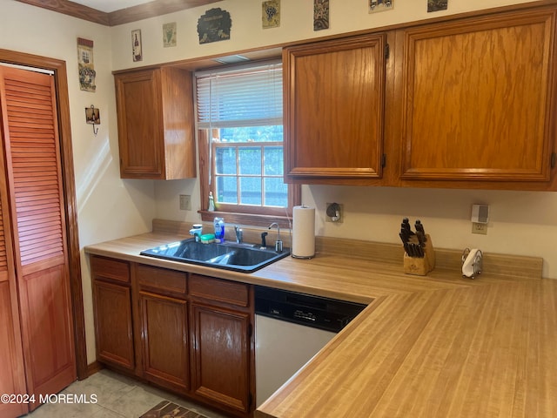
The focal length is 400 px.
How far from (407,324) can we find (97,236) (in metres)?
2.26

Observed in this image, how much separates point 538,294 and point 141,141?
2.50m

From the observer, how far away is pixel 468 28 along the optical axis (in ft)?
5.63

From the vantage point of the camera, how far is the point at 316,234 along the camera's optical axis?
8.29 feet

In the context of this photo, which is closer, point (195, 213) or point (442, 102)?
point (442, 102)

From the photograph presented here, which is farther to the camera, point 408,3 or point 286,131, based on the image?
point 286,131

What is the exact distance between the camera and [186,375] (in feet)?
7.93

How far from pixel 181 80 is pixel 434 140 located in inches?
70.8

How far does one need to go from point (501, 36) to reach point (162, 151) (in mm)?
2040

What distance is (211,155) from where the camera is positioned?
296cm

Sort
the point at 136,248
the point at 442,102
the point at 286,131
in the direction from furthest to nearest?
the point at 136,248
the point at 286,131
the point at 442,102

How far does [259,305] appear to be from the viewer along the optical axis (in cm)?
206

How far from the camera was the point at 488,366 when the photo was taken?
113 centimetres

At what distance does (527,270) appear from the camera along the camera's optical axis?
75.4 inches

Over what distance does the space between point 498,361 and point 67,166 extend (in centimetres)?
257

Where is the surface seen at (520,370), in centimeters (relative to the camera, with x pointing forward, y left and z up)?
(111, -67, -45)

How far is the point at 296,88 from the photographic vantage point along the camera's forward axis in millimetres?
2145

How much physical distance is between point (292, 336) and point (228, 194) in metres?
1.32

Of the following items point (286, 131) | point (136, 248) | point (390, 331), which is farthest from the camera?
point (136, 248)

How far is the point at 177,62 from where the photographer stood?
2600 mm

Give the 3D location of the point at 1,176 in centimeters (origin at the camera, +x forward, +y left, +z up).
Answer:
(222, 154, 18)

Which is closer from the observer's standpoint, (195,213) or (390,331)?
(390,331)

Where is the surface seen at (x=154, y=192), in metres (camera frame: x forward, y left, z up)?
(3.24, 1.00, 0.14)
